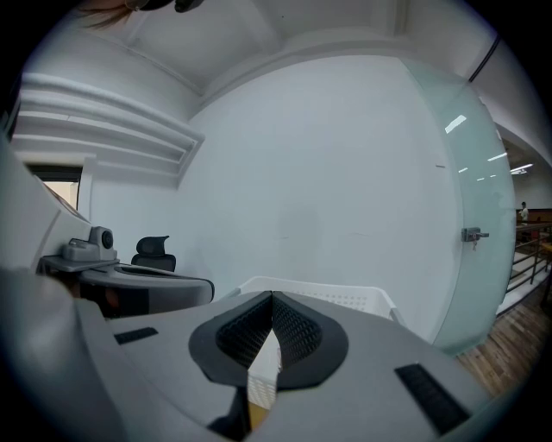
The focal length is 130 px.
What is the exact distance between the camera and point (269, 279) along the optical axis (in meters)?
0.383

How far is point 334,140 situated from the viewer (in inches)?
26.46

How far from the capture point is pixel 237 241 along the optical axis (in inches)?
38.53

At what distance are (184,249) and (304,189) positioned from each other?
4.538ft

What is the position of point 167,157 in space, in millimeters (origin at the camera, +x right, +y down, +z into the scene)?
(-1236, -786, 1134)

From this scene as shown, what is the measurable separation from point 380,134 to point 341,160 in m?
0.312

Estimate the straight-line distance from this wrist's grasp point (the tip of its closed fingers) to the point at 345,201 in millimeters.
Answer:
727

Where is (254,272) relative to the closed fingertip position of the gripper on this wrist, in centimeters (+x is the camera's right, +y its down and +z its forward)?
(-15.1, 29.1, 83.2)

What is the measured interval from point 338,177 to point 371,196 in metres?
0.215

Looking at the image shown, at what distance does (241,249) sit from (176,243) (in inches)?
37.39

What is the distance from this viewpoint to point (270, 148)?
83.0 centimetres

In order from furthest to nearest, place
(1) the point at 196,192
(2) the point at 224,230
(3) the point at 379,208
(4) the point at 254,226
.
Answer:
(1) the point at 196,192 > (2) the point at 224,230 > (4) the point at 254,226 > (3) the point at 379,208

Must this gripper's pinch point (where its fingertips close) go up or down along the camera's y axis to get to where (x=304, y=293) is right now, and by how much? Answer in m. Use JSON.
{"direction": "down", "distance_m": 0.134}

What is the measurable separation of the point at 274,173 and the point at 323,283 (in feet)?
2.541

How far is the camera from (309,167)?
2.444 feet

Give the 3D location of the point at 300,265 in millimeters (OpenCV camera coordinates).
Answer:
(156, 249, 802)

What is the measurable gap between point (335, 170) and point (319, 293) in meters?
0.665

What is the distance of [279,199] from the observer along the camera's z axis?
0.829 m

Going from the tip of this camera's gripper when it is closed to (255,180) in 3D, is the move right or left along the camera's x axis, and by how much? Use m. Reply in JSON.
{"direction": "left", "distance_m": 0.137}

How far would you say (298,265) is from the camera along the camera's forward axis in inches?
31.74

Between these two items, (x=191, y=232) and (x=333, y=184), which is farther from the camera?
(x=191, y=232)

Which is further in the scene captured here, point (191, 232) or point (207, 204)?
point (191, 232)

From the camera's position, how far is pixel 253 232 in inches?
36.20

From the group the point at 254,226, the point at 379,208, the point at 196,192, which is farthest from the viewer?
the point at 196,192

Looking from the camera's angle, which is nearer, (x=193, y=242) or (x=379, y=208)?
(x=379, y=208)

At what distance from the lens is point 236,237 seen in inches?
38.53

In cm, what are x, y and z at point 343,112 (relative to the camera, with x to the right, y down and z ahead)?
(43.4, -73.0, 62.5)
